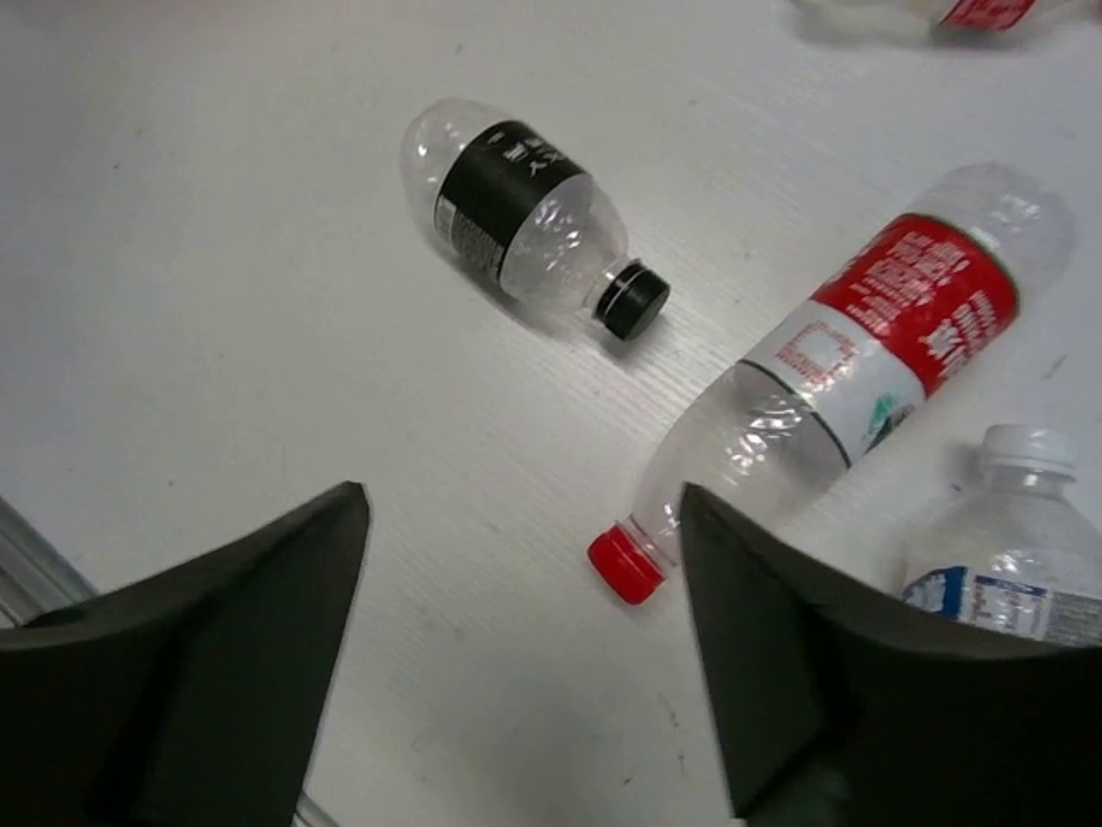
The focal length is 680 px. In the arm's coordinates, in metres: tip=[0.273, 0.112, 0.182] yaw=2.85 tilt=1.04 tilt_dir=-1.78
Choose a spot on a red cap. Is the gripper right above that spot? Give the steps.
Red cap: pixel (617, 559)
Where the gripper would land: (587, 512)
Offset right in the image ≈ 0.015 m
Offset up in the image ≈ -0.019 m
Image right, in the arm's axes = (cos(yaw), sin(yaw)) = (cos(2.85), sin(2.85)) = (-0.958, 0.287)
Image up, in the arm's axes = (-sin(yaw), cos(yaw)) = (-0.287, -0.958)
Move = offset right × image right + offset up × image up = 0.015 × (-0.958, 0.287) + (-0.019) × (-0.287, -0.958) = (-0.009, 0.023) m
New position = tip + move = (0.273, 0.112) + (-0.009, 0.023) = (0.264, 0.135) m
Length of the move = √((-0.009)² + 0.023²) = 0.025 m
Lined up (within 0.02 m)? 0.025 ≥ 0.02, so no
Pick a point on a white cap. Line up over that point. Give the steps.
White cap: pixel (1023, 447)
Where the gripper would land: (587, 512)
Offset right in the image ≈ 0.170 m
Offset up in the image ≈ 0.025 m
Image right, in the arm's axes = (cos(yaw), sin(yaw)) = (cos(2.85), sin(2.85)) = (-0.958, 0.287)
Image up, in the arm's axes = (-sin(yaw), cos(yaw)) = (-0.287, -0.958)
Move = offset right × image right + offset up × image up = 0.170 × (-0.958, 0.287) + 0.025 × (-0.287, -0.958) = (-0.170, 0.025) m
New position = tip + move = (0.273, 0.112) + (-0.170, 0.025) = (0.103, 0.137) m
Length of the move = √((-0.170)² + 0.025²) = 0.172 m
Lined up before the move (within 0.02 m)? 0.172 ≥ 0.02, so no
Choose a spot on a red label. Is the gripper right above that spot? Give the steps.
Red label: pixel (923, 288)
Where the gripper would land: (587, 512)
Offset right in the image ≈ 0.130 m
Offset up in the image ≈ 0.082 m
Image right, in the arm's axes = (cos(yaw), sin(yaw)) = (cos(2.85), sin(2.85)) = (-0.958, 0.287)
Image up, in the arm's axes = (-sin(yaw), cos(yaw)) = (-0.287, -0.958)
Move = offset right × image right + offset up × image up = 0.130 × (-0.958, 0.287) + 0.082 × (-0.287, -0.958) = (-0.148, -0.041) m
New position = tip + move = (0.273, 0.112) + (-0.148, -0.041) = (0.125, 0.071) m
Length of the move = √((-0.148)² + (-0.041)²) = 0.154 m
Lined up (within 0.02 m)? 0.154 ≥ 0.02, so no
